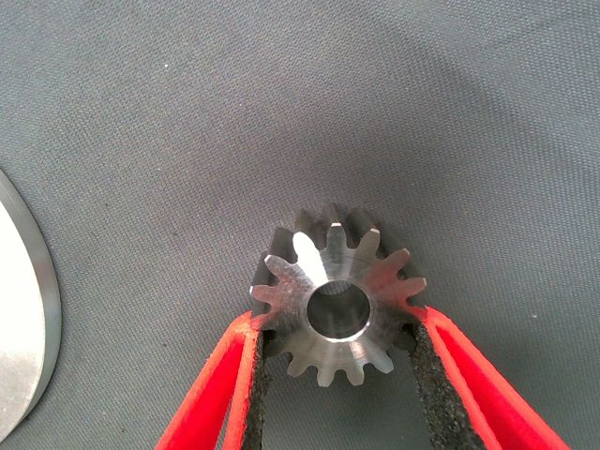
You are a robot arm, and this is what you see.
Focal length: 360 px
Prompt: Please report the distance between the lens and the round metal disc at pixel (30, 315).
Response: Its depth is about 4.0 inches.

